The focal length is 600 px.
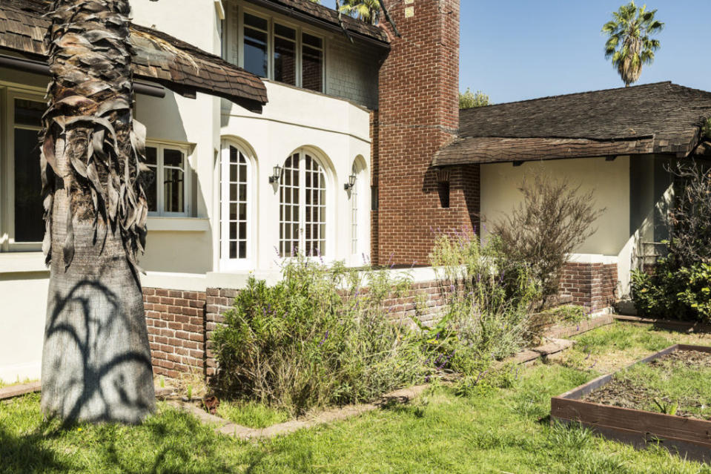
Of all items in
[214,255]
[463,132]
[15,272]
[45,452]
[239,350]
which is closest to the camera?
[45,452]

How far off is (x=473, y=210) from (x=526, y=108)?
3529 millimetres

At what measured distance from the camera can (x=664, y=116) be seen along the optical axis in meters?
11.7

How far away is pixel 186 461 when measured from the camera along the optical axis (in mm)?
4082

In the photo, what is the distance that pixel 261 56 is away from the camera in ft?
44.0

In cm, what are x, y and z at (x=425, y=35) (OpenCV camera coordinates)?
(169, -485, 1445)

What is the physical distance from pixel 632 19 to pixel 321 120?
23.7 metres

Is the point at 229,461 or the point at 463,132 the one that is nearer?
the point at 229,461

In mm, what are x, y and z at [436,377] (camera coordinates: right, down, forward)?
(841, 1466, 6262)

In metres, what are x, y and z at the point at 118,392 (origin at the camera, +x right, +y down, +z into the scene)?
(-1.87, 1.22, 4.74)

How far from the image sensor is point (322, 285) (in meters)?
5.82

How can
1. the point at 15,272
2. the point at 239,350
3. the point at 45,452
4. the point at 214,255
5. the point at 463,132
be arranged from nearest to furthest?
the point at 45,452 < the point at 239,350 < the point at 15,272 < the point at 214,255 < the point at 463,132

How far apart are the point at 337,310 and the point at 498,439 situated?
196 centimetres

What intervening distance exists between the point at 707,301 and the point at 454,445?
750cm

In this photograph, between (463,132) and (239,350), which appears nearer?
(239,350)

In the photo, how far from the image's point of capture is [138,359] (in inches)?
191

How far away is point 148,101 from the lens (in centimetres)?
859

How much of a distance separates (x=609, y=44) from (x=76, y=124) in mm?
31869

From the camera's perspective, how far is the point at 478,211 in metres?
14.2

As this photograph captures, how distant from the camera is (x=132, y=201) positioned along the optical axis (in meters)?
4.92

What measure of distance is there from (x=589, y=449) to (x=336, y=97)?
434 inches

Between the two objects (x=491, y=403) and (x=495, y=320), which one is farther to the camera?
(x=495, y=320)

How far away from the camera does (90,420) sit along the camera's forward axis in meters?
4.65
